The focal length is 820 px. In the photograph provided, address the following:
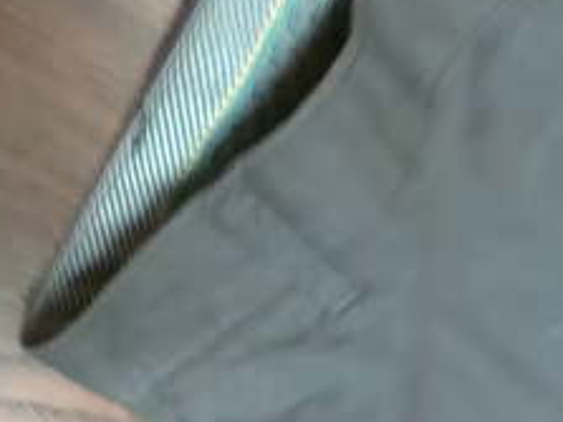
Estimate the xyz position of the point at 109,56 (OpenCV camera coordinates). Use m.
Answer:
(-0.046, -0.041, 0.217)

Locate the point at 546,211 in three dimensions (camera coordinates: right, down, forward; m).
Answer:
(0.083, 0.000, 0.266)

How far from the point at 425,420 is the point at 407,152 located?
0.294 feet

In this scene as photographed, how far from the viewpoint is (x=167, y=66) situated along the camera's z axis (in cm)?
22.2

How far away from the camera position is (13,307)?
0.23 meters

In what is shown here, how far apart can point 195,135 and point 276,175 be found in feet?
0.09

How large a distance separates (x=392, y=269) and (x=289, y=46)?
0.249 ft

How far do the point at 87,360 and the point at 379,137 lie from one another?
4.27 inches

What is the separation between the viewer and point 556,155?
0.856 ft

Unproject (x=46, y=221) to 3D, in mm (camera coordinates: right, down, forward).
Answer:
(-66, 3, 224)

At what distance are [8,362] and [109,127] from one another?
75 mm

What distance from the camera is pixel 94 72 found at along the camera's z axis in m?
0.22

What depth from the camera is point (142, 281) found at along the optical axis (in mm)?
237

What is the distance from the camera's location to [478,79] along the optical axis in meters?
0.25

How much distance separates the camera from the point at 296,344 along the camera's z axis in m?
0.26

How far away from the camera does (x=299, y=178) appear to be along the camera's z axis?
0.790ft

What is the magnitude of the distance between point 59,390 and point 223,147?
8.8cm

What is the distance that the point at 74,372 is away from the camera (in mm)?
239
